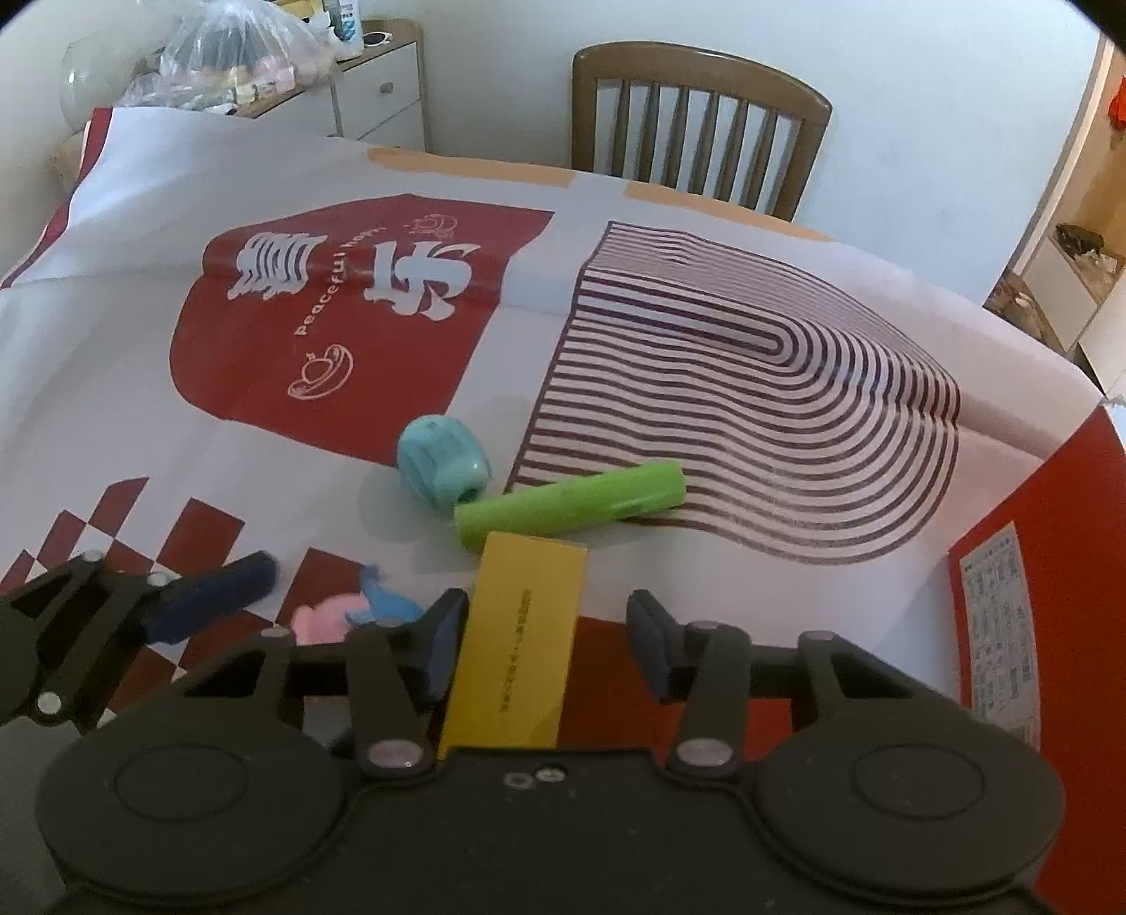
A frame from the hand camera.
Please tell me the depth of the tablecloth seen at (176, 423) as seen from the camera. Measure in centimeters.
Around 21.5 cm.

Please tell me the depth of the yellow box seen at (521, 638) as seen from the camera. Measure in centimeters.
Around 14.1 cm.

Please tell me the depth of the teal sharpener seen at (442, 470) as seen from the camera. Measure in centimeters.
Around 18.4 cm.

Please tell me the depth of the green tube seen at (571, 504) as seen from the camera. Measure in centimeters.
Around 18.0 cm.

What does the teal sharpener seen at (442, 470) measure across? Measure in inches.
I'd put it at 1.2 in.

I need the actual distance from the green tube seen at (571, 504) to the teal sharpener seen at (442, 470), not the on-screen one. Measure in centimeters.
Roughly 4.7 cm.

